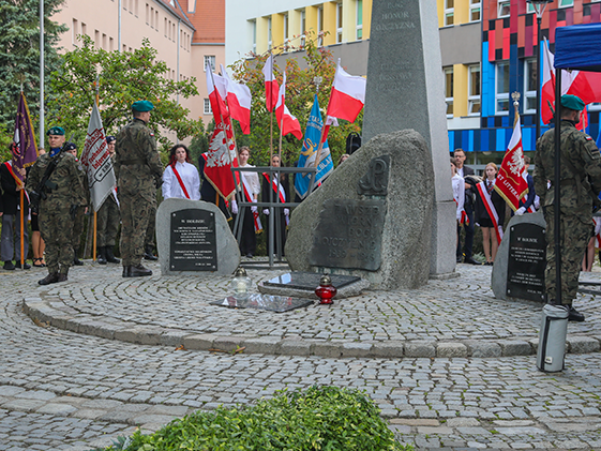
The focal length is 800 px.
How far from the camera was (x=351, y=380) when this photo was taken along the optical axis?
6.33 m

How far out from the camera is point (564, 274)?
8565 mm

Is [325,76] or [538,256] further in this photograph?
[325,76]

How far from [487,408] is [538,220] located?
14.8 feet

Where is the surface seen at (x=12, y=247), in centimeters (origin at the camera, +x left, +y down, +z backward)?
(534, 42, -1482)

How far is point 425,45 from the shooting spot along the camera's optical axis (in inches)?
472

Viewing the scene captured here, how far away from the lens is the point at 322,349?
7.26 metres

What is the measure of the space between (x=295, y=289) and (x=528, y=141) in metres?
26.7

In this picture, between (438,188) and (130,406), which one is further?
(438,188)

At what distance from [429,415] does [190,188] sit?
1027 cm

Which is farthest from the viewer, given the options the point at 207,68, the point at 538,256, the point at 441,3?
the point at 441,3

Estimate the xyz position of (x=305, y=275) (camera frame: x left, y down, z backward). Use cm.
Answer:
(-7, 64, -1039)

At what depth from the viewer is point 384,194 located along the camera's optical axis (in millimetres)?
10172

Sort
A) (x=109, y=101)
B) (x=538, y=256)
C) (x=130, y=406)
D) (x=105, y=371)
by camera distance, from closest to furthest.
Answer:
(x=130, y=406) < (x=105, y=371) < (x=538, y=256) < (x=109, y=101)

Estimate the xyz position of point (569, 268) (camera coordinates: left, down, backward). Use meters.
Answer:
(-2.82, 0.45, -8.56)

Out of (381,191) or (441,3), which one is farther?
(441,3)

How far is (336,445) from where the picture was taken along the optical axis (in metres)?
3.63

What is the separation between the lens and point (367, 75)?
12390 mm

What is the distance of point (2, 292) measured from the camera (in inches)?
447

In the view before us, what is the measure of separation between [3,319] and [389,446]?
21.6 ft

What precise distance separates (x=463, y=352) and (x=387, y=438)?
11.5 feet

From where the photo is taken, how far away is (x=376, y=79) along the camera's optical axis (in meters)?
12.3

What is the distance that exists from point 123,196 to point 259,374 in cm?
634
